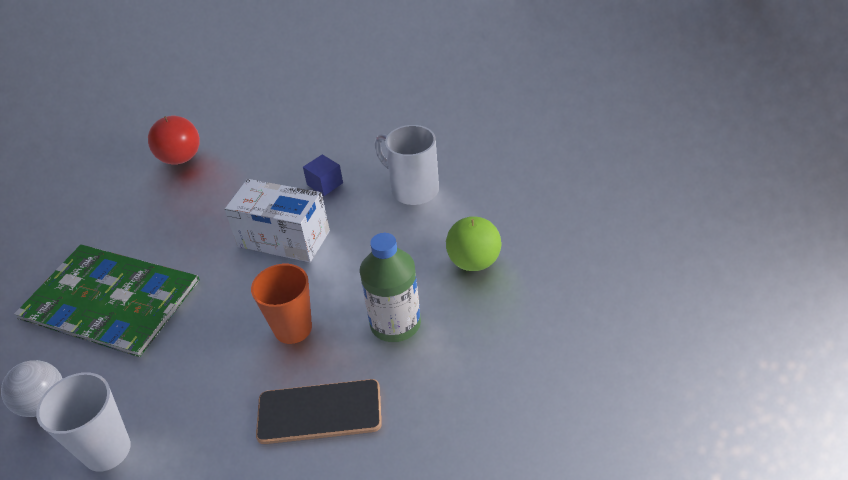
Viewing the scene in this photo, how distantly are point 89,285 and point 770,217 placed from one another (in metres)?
0.96

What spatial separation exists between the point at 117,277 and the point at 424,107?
1.878 ft

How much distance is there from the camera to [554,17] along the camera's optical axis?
1.51 metres

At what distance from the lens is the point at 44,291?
1.07 metres

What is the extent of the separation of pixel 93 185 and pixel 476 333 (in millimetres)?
687

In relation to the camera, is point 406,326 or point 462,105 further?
point 462,105

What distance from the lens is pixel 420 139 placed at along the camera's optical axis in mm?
1152

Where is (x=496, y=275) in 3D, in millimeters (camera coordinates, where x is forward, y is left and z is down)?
(1042, -98, 48)

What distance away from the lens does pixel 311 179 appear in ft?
3.88

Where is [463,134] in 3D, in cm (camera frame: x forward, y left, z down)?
(126.9, -6.5, -17.4)

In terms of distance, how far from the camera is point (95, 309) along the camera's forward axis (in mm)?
1035

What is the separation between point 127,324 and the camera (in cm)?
101.2

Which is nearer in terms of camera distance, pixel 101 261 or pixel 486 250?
pixel 486 250

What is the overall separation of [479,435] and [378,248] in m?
0.24

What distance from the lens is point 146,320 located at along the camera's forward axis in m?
1.01

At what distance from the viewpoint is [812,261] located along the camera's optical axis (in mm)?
1021

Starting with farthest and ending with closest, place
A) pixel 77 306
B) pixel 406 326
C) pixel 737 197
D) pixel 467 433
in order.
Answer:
1. pixel 737 197
2. pixel 77 306
3. pixel 406 326
4. pixel 467 433
